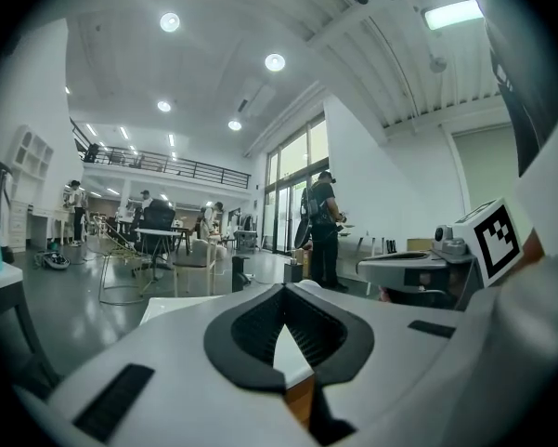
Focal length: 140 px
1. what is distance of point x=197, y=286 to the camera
Relative to the camera, point x=197, y=286 sits at a depth of 1.57 m.
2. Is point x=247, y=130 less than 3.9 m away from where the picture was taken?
No
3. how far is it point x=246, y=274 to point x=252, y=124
Measured point to point, point x=246, y=274 and point x=252, y=124 are 5.62 m apart.
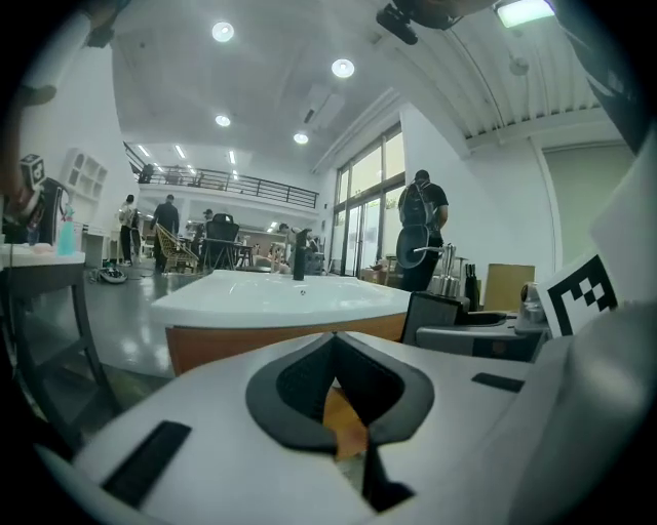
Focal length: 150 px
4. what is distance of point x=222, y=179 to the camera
Relative to the camera, point x=222, y=179 sits at a depth of 4.87 m.
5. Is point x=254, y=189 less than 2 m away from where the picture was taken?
No
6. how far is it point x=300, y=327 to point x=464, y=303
Measured point to point, point x=300, y=327 and point x=464, y=303 are 0.22 m apart.
